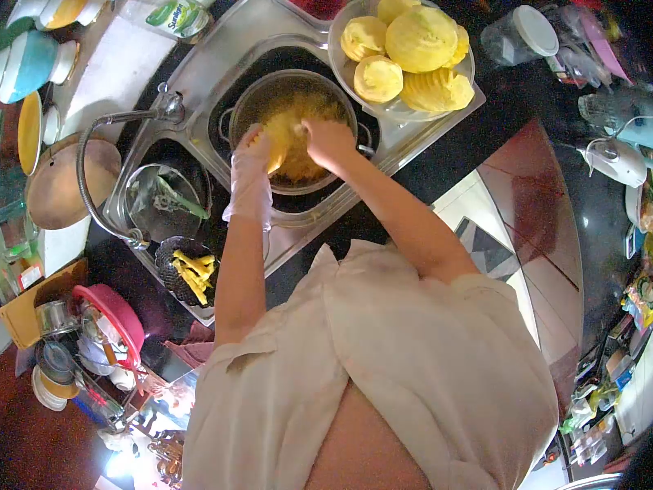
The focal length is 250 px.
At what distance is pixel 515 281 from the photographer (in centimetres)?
138.6

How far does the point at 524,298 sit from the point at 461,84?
180.9 cm

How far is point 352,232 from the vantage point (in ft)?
1.599

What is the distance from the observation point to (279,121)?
0.457 meters

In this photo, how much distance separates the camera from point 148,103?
1.274ft

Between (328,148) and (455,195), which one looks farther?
(455,195)

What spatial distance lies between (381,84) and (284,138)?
0.791 ft

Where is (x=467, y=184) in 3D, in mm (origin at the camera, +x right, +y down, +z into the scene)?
(781, -334, 1201)

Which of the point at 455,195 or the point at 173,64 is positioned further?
the point at 455,195

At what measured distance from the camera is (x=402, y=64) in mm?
251

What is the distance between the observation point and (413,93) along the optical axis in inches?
12.03

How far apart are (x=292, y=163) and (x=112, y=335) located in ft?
2.447

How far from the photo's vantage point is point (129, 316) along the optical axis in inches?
26.35

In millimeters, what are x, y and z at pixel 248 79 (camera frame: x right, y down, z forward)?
(-146, -329, 401)

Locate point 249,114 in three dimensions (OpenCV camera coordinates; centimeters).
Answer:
(-15.0, -26.7, 44.5)

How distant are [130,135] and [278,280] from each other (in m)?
0.509

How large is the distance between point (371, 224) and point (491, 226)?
45.60 inches

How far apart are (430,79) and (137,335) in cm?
108.8

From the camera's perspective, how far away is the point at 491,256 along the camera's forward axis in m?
1.340

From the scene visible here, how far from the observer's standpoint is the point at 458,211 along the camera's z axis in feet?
4.146
